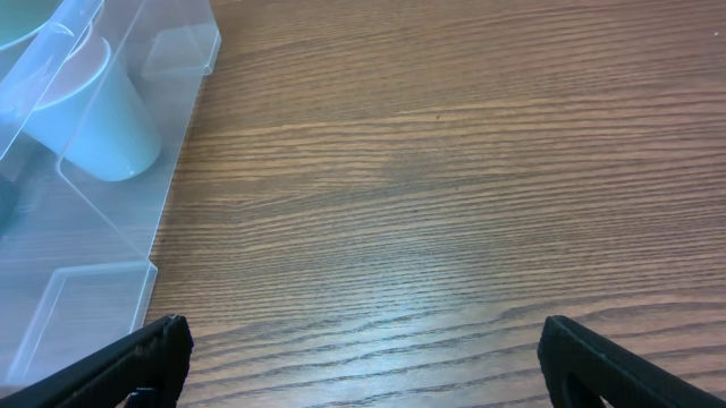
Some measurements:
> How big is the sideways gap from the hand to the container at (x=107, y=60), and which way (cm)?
In the left-right direction, the container at (x=107, y=60) is displaced from the claw by 14.3cm to the left.
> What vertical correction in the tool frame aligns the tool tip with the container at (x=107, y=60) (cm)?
Aligning the fingers with the container at (x=107, y=60), as seen in the wrist camera, takes a vertical move of 5.9cm up.
